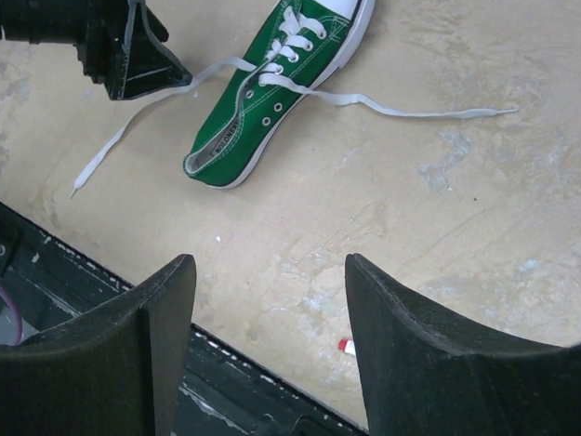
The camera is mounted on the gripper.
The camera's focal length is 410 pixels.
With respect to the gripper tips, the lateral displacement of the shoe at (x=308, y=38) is 33 mm right.
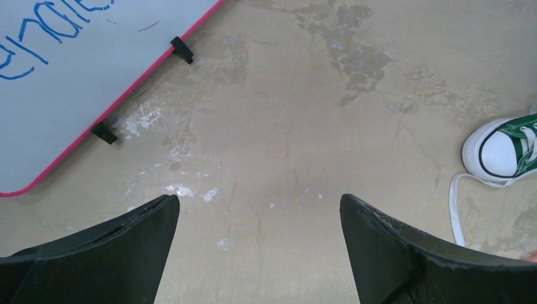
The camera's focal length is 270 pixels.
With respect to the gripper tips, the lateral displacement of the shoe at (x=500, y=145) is 340 mm right.
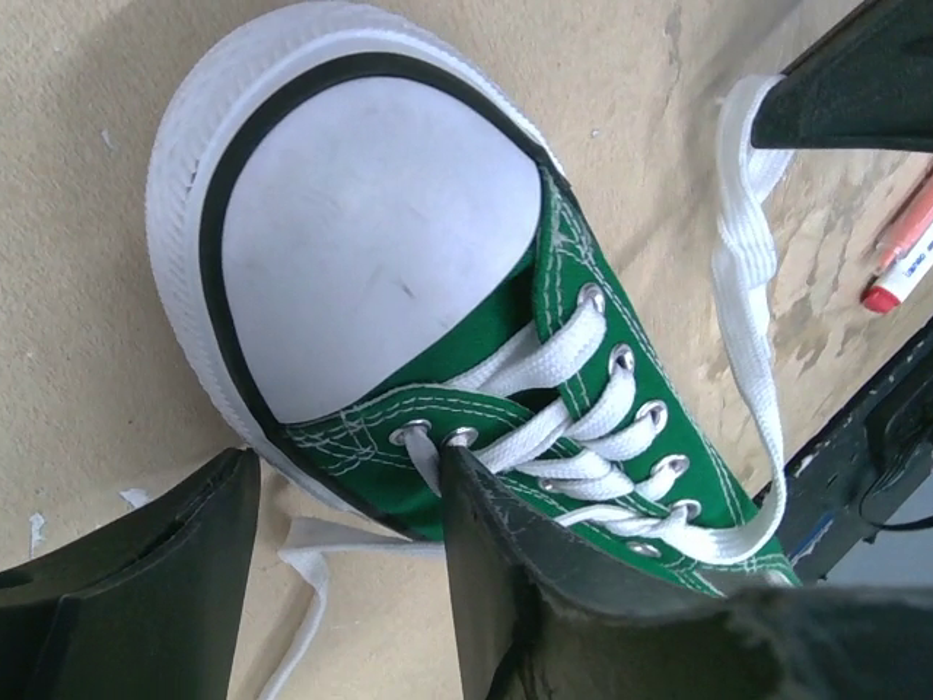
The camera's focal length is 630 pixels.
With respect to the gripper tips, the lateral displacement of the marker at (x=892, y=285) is 231 mm right.
